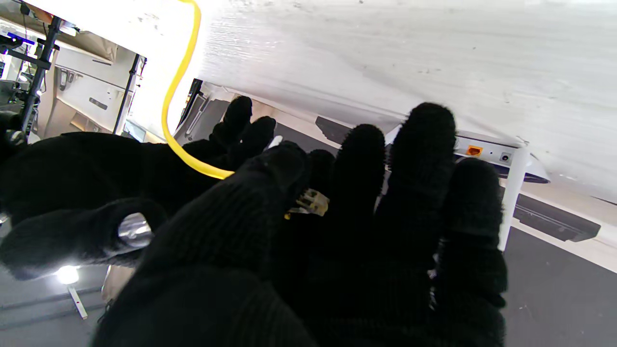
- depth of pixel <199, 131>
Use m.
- Depth: 1.036 metres.
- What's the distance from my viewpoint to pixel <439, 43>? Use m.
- Somewhere near 0.159 metres.
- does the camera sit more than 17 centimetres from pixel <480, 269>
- no
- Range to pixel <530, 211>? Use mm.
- That's 477 millimetres.
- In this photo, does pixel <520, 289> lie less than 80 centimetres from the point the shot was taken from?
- yes
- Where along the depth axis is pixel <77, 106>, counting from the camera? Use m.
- The depth is 2.022 metres.
